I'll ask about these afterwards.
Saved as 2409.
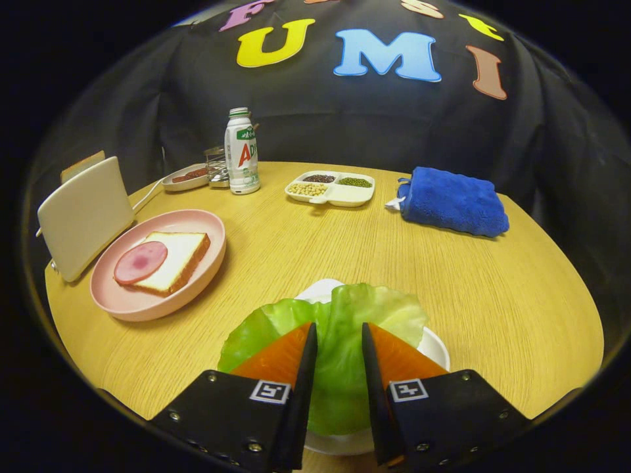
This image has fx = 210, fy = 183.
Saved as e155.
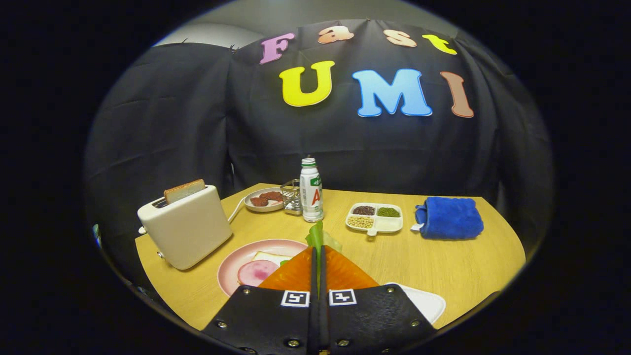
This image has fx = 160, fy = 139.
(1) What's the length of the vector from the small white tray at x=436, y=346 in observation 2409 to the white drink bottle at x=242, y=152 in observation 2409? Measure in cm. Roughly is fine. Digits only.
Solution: 45
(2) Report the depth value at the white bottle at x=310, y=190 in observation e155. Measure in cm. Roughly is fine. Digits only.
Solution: 43
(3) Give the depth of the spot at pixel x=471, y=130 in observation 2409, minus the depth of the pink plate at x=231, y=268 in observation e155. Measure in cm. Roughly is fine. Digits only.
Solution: 20
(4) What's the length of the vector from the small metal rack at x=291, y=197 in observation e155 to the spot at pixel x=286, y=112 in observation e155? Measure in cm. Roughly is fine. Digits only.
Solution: 51
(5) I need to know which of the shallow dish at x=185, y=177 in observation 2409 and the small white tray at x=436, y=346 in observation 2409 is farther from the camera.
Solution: shallow dish
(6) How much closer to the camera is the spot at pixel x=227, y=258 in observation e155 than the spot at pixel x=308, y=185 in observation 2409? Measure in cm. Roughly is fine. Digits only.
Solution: 15
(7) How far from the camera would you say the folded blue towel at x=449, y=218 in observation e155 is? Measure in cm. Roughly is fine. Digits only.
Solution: 28
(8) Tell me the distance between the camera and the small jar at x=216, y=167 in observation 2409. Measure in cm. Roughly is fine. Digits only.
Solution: 44
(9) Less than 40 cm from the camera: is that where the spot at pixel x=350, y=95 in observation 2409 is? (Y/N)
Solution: N
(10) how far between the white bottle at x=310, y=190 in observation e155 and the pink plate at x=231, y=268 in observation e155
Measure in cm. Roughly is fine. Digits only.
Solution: 30
